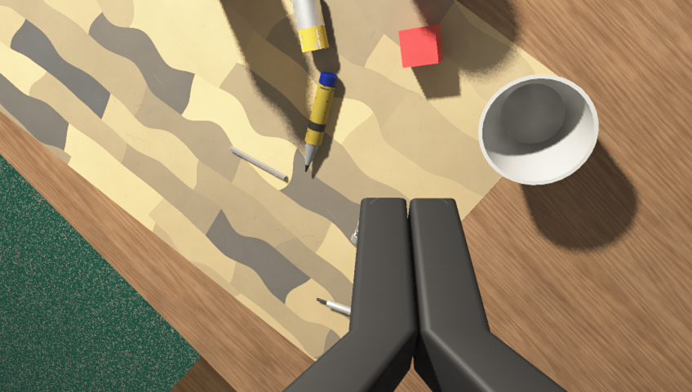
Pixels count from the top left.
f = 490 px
Q1. Let me check the distance from the plug at pixel (336, 306) to the marker at pixel (319, 114). A rough figure will do. Reply in plain English.
A1. Taking depth into account, the plug at pixel (336, 306) and the marker at pixel (319, 114) are 9 inches apart.

Q2. Say the depth of the plug at pixel (336, 306). A rough figure will do. Reply in plain English.
A2. From where the picture was taken, the plug at pixel (336, 306) is about 22 inches away.

Q3. Distance from the battery at pixel (310, 24) to the block at pixel (420, 46)? A rough figure will do. Reply in plain English.
A3. The distance of the block at pixel (420, 46) from the battery at pixel (310, 24) is about 4 inches.

Q4. How much distance separates the camera from the marker at pixel (319, 114)? A rough figure will do. Reply in plain English.
A4. The camera is separated from the marker at pixel (319, 114) by 19 inches.

